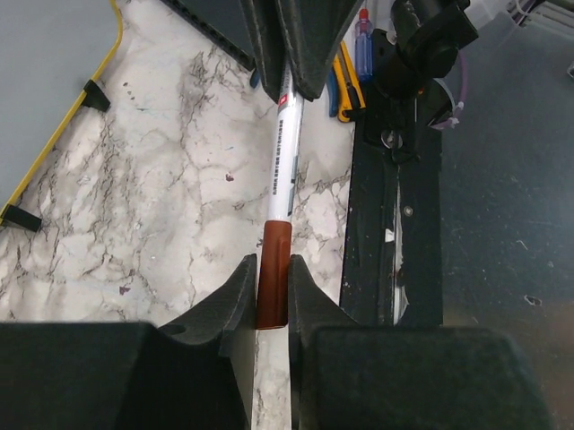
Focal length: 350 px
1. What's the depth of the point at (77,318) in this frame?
0.300 meters
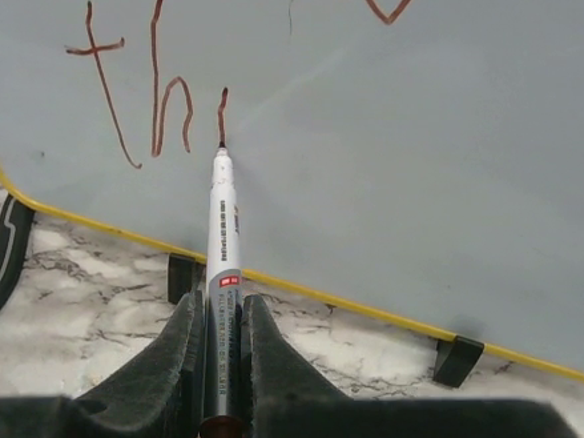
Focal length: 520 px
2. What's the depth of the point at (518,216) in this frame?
0.197 meters
